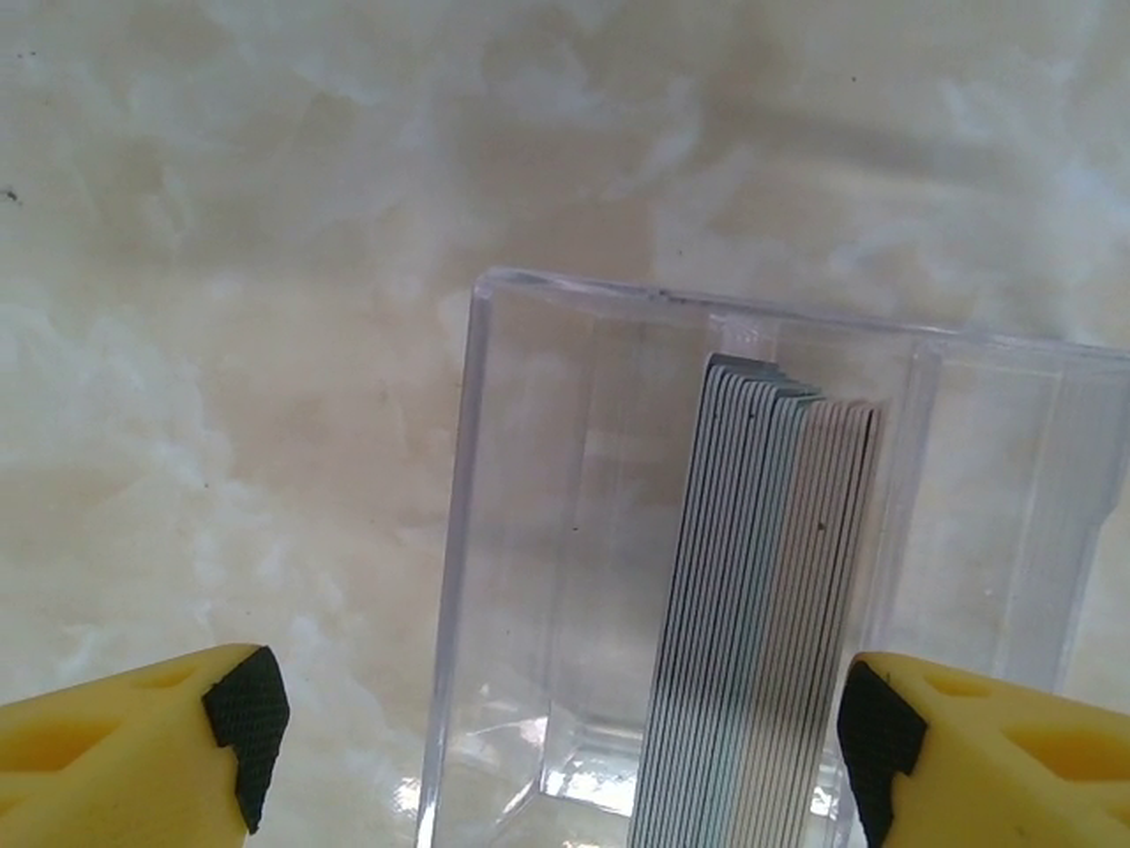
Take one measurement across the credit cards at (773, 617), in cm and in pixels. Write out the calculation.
True size ≈ 2.2 cm
Endpoints: (670, 600), (841, 629)
Size in the image = √((841 − 670)² + (629 − 600)²) = 173 px
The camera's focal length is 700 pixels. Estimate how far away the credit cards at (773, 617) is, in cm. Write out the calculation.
Depth = focal length × true size ÷ size in the image = 700 × 2.2 ÷ 173 = 8.9 cm
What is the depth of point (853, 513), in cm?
8.7
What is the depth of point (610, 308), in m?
0.156
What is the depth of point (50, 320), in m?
0.171
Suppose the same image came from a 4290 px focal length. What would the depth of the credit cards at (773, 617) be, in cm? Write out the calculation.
Depth = focal length × true size ÷ size in the image = 4290 × 2.2 ÷ 173 = 54.6 cm
